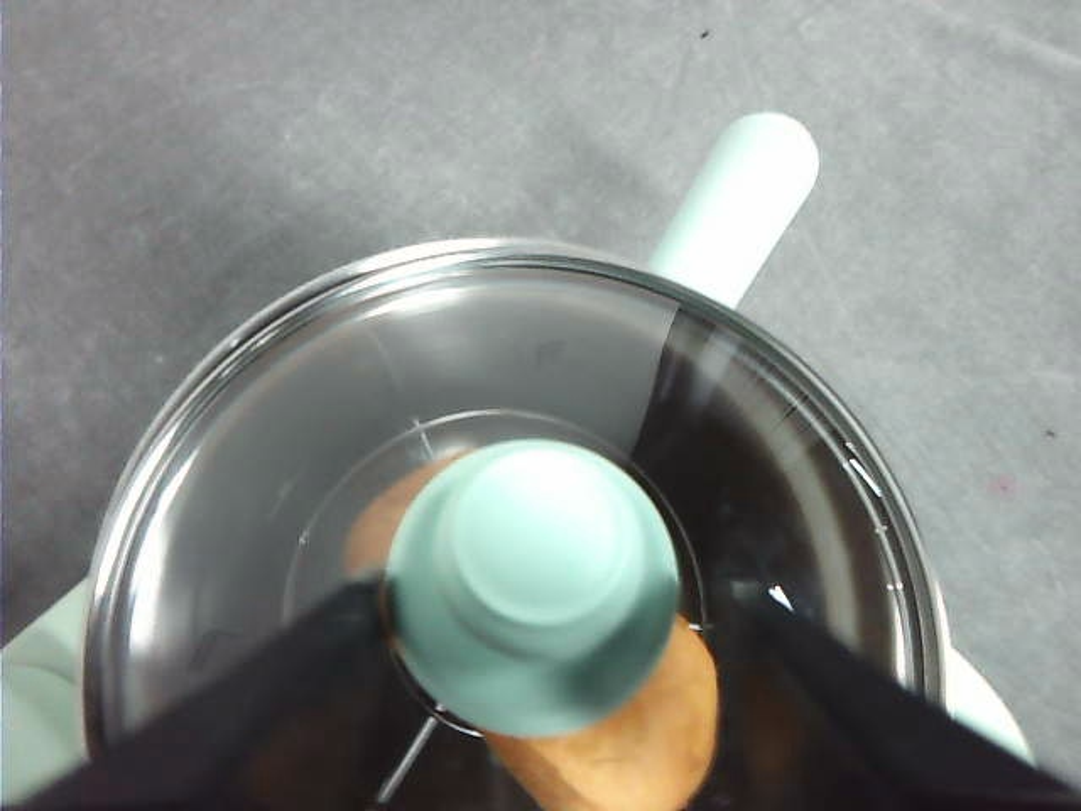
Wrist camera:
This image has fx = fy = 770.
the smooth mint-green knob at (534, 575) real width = 0.04 m.
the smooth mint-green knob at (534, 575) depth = 0.11 m.
